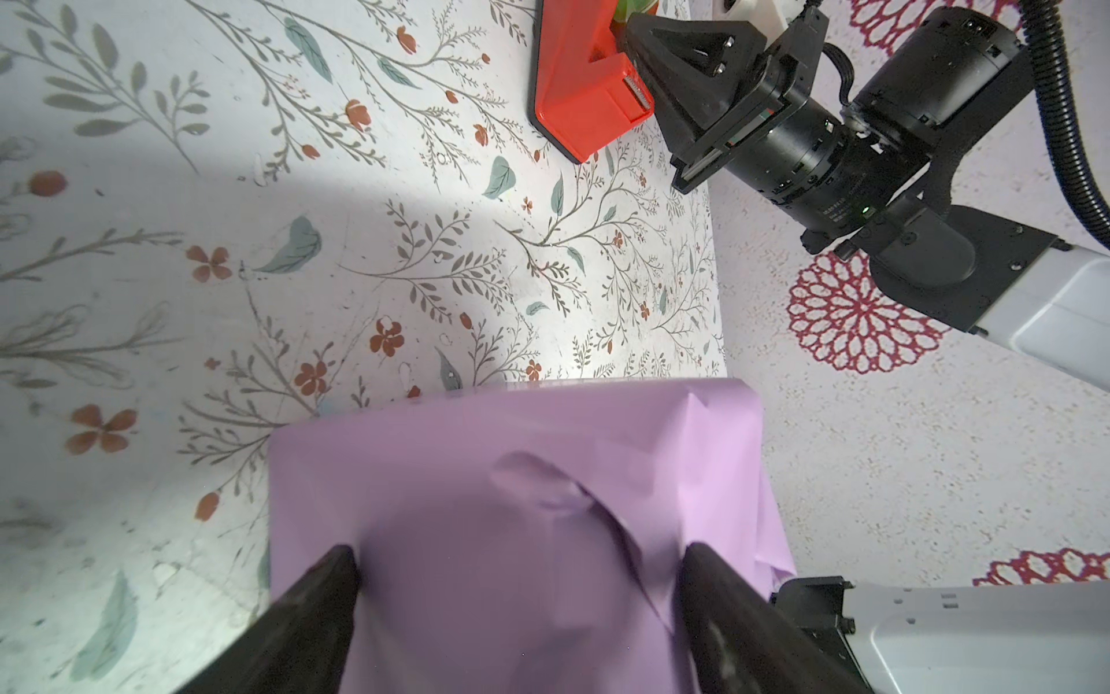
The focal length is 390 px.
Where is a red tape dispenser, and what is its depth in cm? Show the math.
Pixel: (587, 99)
Opposite edges: (532, 81), (642, 81)
Apparent span = 642 - 532 = 110 px
Real span ~ 7.2 cm
Distance from the camera = focal length * real span / apparent span = 390 * 7.2 / 110 = 25.5 cm
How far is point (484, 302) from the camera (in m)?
0.216
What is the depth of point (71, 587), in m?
0.104
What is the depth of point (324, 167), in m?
0.158
